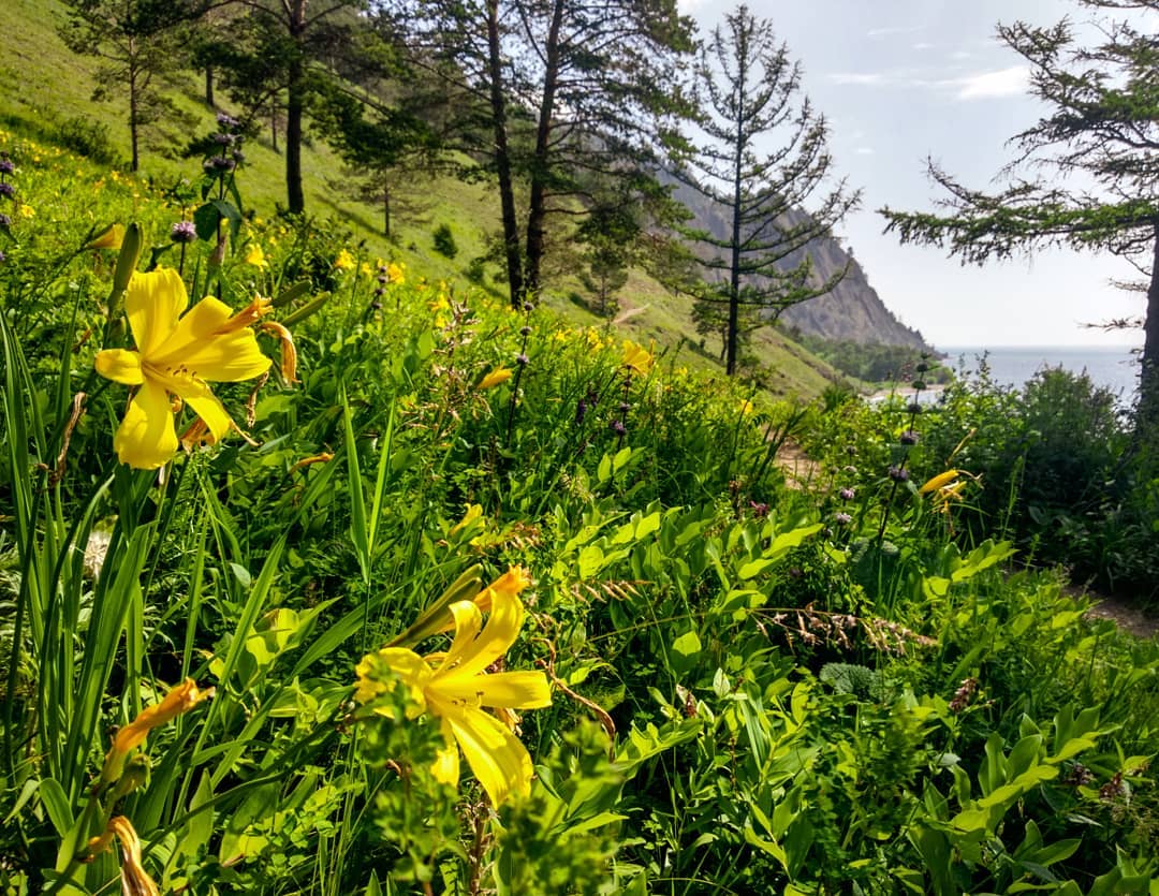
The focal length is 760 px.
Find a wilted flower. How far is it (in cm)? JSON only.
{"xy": [148, 723], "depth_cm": 33.3}
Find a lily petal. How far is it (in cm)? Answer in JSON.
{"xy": [210, 347], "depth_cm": 39.6}
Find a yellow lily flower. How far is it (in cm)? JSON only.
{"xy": [471, 691], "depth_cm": 34.1}
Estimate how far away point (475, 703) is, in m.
0.35
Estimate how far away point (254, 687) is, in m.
0.53
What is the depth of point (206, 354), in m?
0.40
